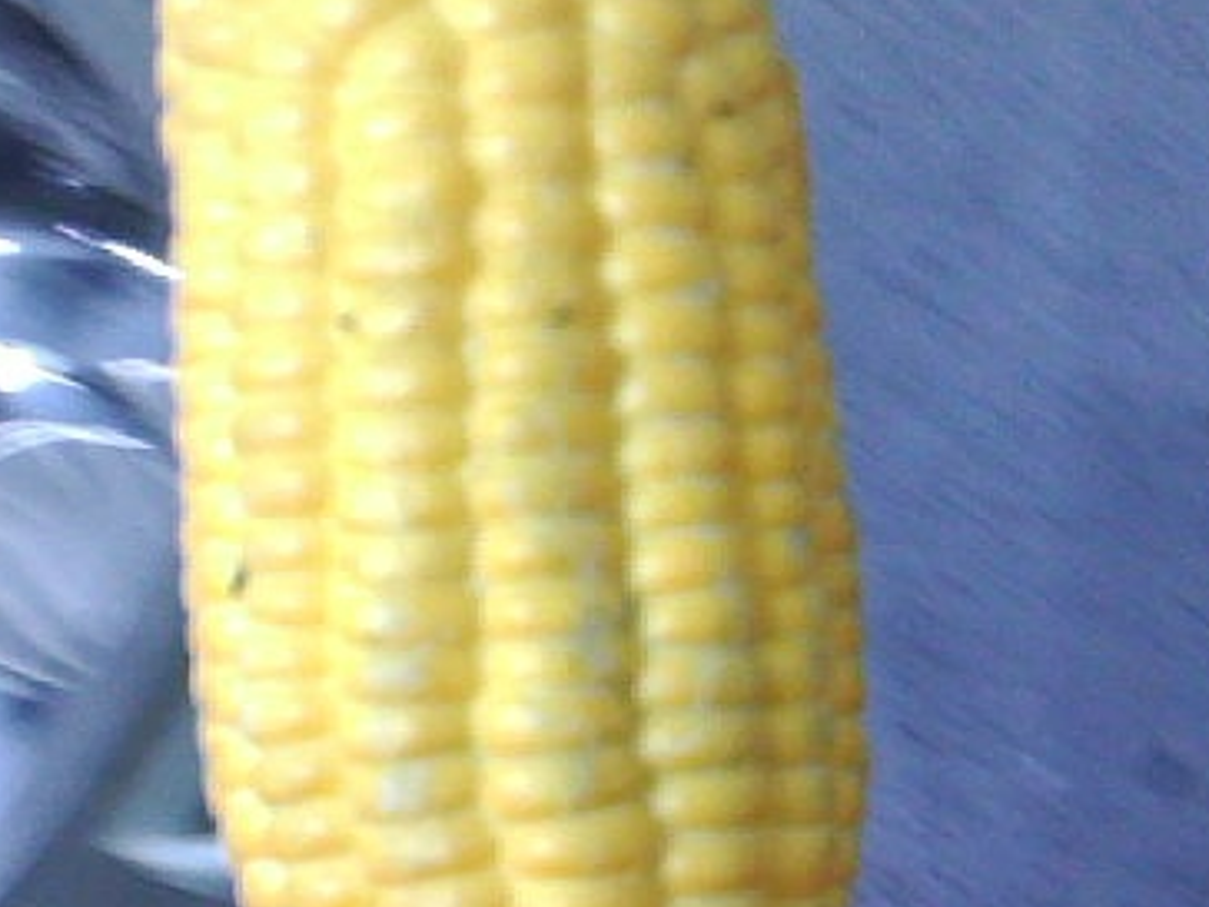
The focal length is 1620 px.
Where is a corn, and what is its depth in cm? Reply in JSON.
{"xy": [519, 536], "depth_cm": 8.4}
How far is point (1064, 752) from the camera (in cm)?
32.2
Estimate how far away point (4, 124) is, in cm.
32.5
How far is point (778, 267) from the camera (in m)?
0.091
